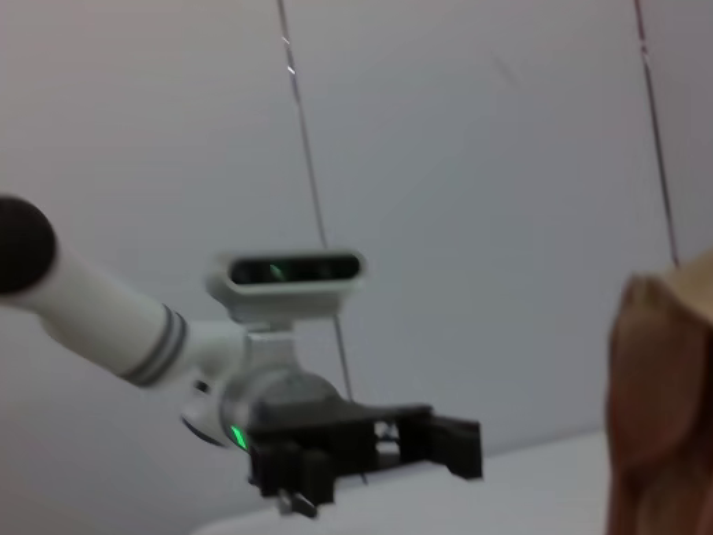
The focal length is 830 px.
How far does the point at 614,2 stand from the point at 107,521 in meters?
0.800

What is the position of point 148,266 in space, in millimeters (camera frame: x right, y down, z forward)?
(-219, -1, 882)

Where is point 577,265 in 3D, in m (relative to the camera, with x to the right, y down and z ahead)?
(0.256, -0.002, 0.958)

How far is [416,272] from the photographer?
0.928 metres

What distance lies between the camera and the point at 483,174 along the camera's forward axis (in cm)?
94.0

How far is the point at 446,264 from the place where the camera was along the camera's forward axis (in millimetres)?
933

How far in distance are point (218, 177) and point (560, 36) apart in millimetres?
417

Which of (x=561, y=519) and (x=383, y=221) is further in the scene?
(x=383, y=221)

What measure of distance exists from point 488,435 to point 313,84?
0.439m

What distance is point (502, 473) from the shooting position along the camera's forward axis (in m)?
0.863

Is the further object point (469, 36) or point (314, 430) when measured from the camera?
point (469, 36)

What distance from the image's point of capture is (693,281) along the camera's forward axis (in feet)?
1.145

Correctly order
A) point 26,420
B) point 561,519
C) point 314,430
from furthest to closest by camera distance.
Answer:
point 26,420
point 561,519
point 314,430

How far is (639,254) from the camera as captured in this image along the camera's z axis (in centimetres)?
96.9

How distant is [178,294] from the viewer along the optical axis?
88.7cm

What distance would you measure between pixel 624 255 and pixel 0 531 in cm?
74.0

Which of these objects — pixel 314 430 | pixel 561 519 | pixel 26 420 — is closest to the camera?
pixel 314 430

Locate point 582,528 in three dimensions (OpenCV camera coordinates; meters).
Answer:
(0.185, 0.214, 0.676)

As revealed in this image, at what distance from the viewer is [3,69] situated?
86.2cm

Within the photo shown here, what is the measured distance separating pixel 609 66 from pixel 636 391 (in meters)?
0.692

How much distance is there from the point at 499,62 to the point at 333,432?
582mm

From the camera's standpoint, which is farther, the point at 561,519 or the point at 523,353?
the point at 523,353

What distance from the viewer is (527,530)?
69.4cm
